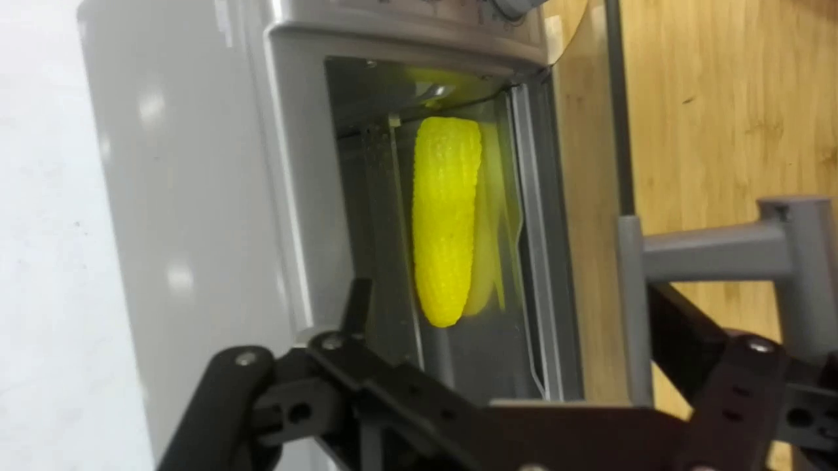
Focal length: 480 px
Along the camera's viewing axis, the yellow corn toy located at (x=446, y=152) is 33.5 cm out.
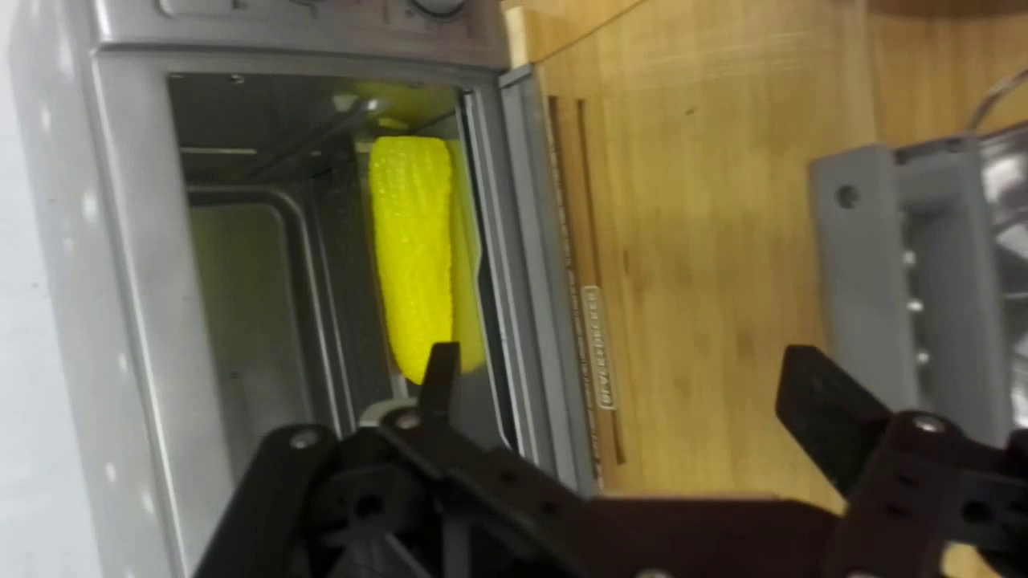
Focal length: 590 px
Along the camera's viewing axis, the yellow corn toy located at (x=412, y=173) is 34.8 cm out.
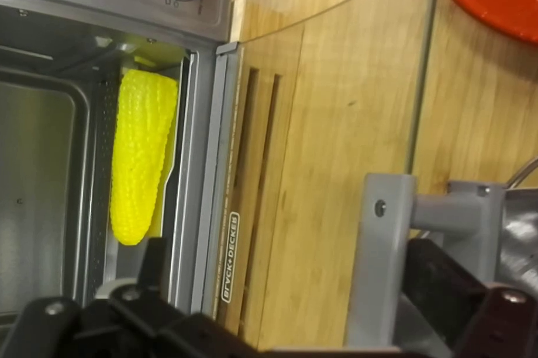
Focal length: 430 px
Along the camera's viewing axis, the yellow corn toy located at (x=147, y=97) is 35.4 cm out.
